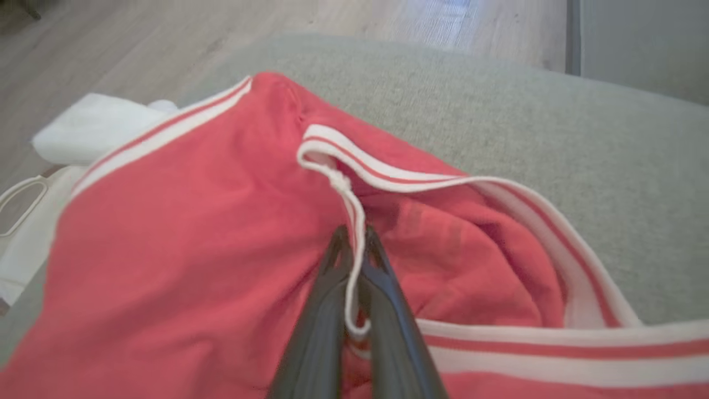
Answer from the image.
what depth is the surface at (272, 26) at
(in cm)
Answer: 81.4 centimetres, roughly.
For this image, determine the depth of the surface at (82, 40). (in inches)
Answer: Roughly 32.4 inches.
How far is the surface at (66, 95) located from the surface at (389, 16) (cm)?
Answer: ~97.0 centimetres
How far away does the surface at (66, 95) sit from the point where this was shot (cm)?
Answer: 72.0 centimetres from the camera.
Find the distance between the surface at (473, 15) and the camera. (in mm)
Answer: 825 millimetres or so.
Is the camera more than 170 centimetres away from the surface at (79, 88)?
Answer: no
